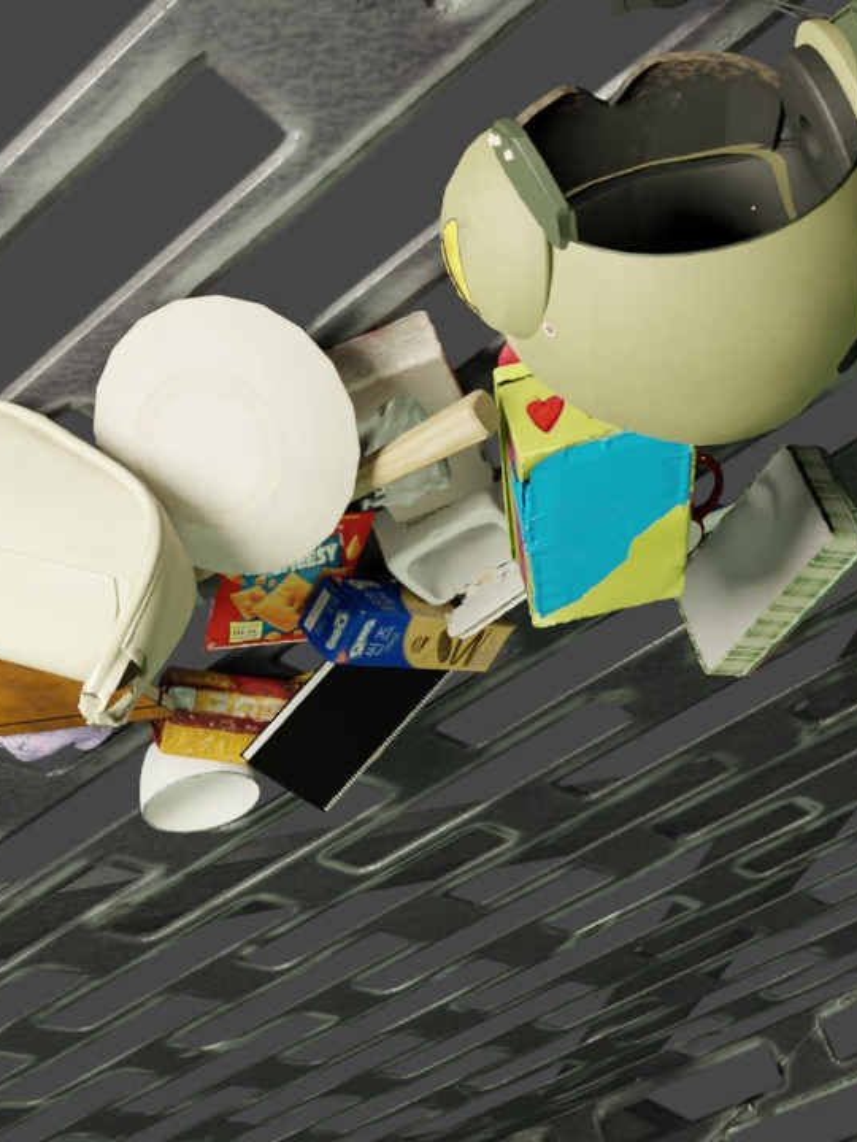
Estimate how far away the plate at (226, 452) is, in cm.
95.3
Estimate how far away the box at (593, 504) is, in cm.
101.1
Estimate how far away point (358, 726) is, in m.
1.314
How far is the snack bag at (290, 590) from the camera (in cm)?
119.4
